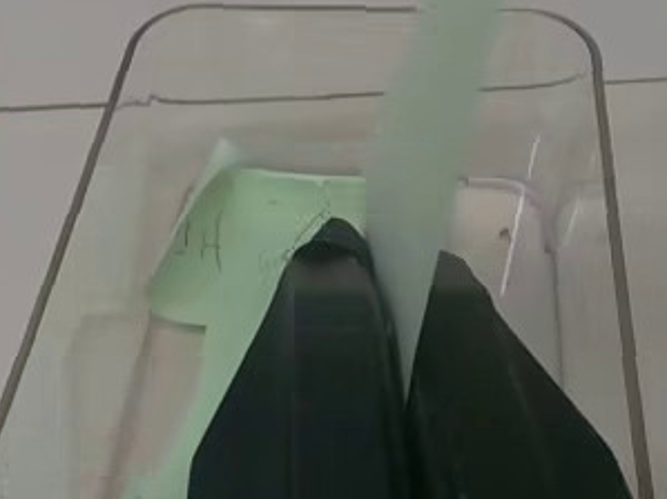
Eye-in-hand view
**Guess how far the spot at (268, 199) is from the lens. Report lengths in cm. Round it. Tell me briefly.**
22 centimetres.

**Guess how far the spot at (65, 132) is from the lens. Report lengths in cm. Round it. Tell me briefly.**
24 centimetres.

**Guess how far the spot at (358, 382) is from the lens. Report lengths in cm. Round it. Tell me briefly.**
7 centimetres.

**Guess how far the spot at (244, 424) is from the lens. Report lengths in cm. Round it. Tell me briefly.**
7 centimetres.

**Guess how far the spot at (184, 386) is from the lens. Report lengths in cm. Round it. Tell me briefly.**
20 centimetres.

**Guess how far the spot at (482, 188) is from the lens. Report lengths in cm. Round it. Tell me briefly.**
23 centimetres.

